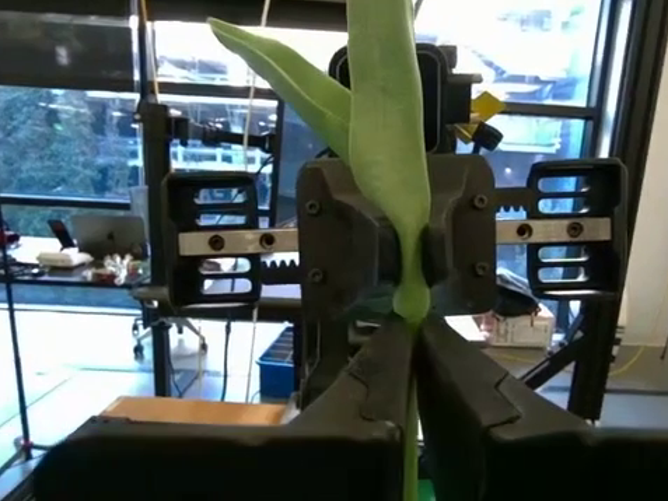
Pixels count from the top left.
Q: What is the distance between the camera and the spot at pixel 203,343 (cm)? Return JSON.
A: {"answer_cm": 295.0}
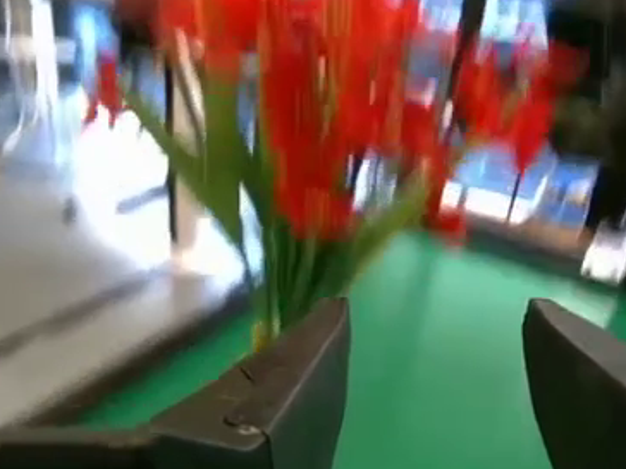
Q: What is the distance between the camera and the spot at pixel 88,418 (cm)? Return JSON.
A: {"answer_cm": 42.5}
